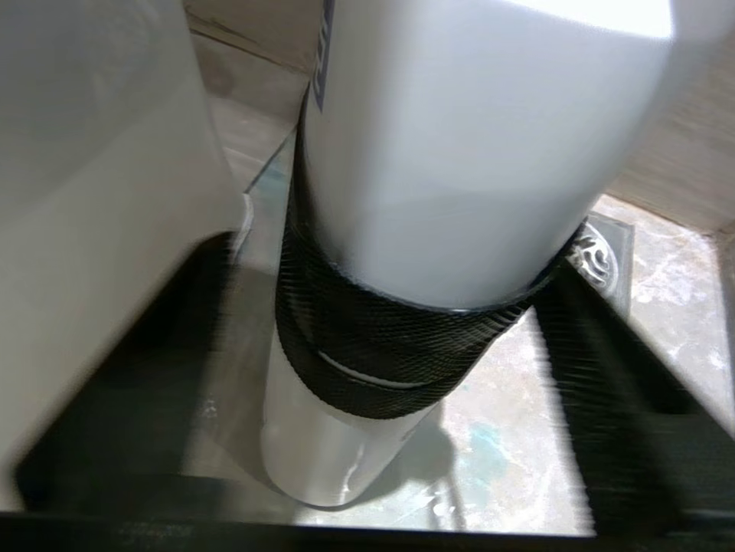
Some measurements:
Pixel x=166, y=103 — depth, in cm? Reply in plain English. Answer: Pixel x=166, y=103 appears at a camera distance of 20.1 cm.
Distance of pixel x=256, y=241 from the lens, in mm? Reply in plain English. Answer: The estimated depth of pixel x=256, y=241 from the camera is 327 mm.
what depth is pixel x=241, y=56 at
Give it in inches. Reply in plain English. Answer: Pixel x=241, y=56 appears at a camera distance of 17.2 in.
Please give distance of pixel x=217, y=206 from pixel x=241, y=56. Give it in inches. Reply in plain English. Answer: Measured in 3D, the distance from pixel x=217, y=206 to pixel x=241, y=56 is 8.9 in.
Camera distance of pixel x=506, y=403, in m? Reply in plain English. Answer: Pixel x=506, y=403 has a depth from the camera of 0.292 m.
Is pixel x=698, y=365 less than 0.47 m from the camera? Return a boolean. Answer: True
